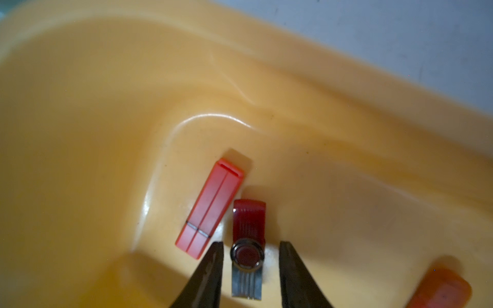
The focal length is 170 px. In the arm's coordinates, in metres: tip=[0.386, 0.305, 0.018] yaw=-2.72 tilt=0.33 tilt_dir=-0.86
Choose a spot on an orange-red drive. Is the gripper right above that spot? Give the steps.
Orange-red drive: at (211, 207)
Where the gripper would land: (246, 252)
Gap right in the picture ~ -0.019 m
Gap up in the picture ~ 0.023 m
Picture right, in the arm's axes = (cos(yaw), sin(yaw)) = (cos(-2.72), sin(-2.72)) = (-0.912, -0.409)
Picture up, in the arm's axes = (-sin(yaw), cos(yaw)) = (0.409, -0.912)
Move = gap right * picture right + gap up * picture up = -0.019 * (-0.912, -0.409) + 0.023 * (0.409, -0.912) = (0.027, -0.013) m
Target = tip + move = (0.386, 0.305) + (0.027, -0.013) = (0.413, 0.292) m
Length of the move = sqrt(0.027**2 + (-0.013)**2) = 0.030 m
Lined up (within 0.02 m)? 0.030 >= 0.02, so no
